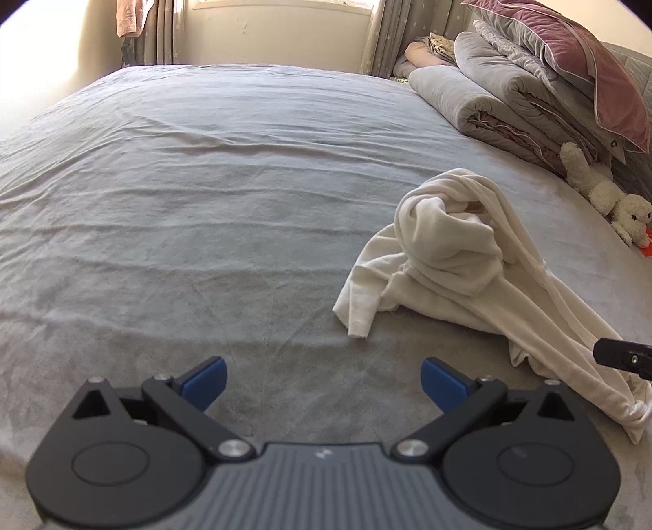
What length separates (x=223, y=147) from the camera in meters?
0.36

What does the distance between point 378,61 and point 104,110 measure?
6.442ft

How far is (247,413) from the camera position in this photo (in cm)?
14.8

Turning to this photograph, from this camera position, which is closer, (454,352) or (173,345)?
(173,345)

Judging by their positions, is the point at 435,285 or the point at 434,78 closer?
the point at 435,285

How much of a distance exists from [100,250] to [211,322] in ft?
0.44

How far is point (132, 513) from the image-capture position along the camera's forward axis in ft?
0.11

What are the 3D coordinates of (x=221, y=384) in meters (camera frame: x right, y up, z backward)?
(-0.047, -0.044, -0.129)

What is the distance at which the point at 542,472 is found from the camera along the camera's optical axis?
42mm

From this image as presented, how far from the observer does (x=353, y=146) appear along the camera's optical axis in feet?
1.39

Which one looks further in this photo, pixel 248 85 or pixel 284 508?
pixel 248 85

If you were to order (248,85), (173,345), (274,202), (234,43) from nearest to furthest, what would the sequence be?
(173,345) → (274,202) → (248,85) → (234,43)

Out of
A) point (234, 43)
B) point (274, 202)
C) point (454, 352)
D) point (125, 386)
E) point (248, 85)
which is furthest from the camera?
point (234, 43)

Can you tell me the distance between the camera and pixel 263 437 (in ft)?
0.46

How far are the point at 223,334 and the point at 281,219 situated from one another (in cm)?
12.7

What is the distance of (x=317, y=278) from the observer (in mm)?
221

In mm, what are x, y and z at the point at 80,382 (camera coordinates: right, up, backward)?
(-147, -57, -133)

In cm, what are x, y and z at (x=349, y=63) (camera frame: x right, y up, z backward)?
(19.5, 171.5, -186.5)

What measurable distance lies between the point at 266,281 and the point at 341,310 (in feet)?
0.19

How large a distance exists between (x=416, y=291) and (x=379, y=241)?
49 millimetres

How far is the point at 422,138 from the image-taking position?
525 millimetres

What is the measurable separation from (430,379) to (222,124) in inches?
19.24

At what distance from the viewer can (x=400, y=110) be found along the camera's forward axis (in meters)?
0.69
